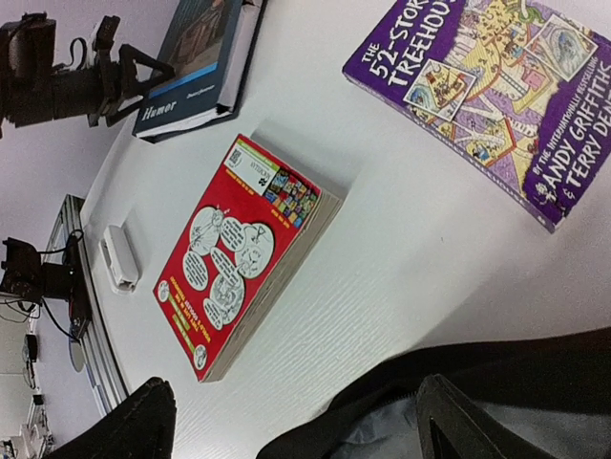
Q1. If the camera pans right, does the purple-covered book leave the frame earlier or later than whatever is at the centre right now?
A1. later

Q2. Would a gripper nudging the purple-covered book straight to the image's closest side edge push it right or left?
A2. right

